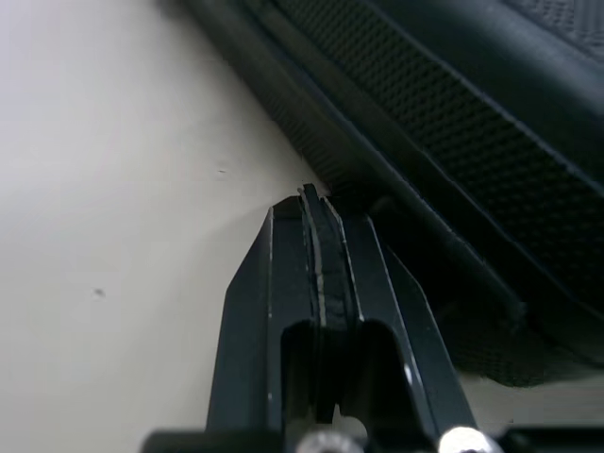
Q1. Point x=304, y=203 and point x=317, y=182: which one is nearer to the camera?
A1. point x=304, y=203

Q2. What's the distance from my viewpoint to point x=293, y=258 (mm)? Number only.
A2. 62

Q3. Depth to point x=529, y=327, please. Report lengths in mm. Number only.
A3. 61

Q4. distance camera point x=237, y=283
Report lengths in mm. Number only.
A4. 62

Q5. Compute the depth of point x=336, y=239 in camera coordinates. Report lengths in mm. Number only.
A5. 65

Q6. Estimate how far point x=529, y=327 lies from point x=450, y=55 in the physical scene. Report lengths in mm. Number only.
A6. 46

